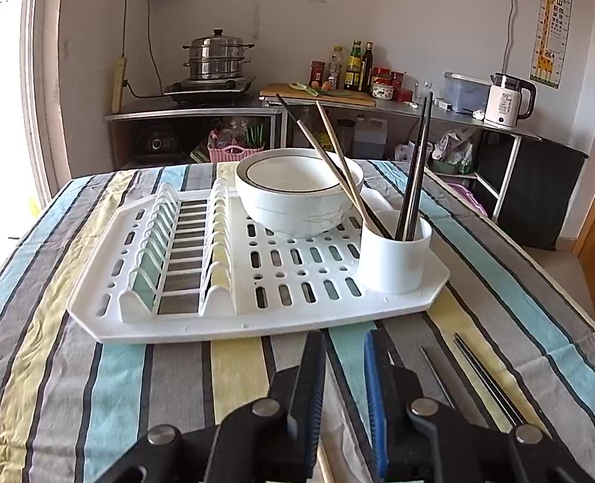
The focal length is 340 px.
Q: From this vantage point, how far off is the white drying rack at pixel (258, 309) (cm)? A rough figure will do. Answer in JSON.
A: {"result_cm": 30}
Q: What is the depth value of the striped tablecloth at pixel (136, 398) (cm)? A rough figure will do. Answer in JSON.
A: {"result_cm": 22}
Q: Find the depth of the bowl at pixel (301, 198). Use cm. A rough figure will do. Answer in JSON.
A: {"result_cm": 35}
